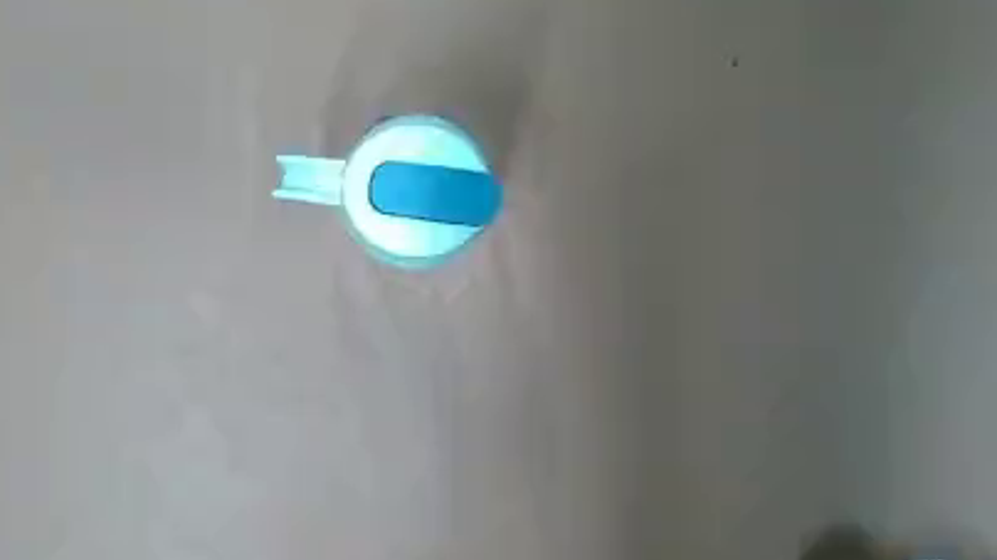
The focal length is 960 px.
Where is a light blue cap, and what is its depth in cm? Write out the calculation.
Position in the image: (418, 191)
Edges: (369, 134), (412, 265)
Size in pixels = √((412 − 369)² + (265 − 134)²) = 138 px
Physical size ≈ 5.7 cm
Distance = focal length × physical size ÷ size in pixels = 960 × 5.7 ÷ 138 = 39.7 cm
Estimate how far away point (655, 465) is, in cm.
60.6
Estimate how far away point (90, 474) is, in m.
0.619
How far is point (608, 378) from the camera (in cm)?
59.7
